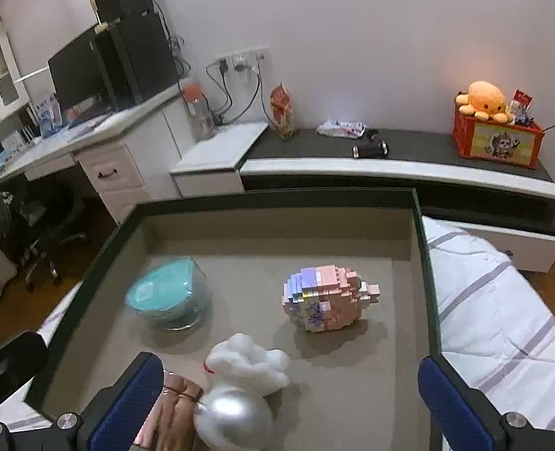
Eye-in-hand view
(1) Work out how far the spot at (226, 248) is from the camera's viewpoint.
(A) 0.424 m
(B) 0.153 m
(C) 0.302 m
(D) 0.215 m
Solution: (C)
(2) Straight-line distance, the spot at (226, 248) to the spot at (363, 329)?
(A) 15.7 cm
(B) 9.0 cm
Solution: (A)
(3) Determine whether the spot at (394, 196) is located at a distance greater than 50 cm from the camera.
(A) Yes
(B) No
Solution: (B)
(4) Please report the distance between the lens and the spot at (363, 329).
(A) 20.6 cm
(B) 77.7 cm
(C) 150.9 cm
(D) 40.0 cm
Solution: (A)
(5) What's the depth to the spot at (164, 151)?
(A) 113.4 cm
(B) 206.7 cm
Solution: (A)
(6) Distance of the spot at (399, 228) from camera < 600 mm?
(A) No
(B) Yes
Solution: (B)
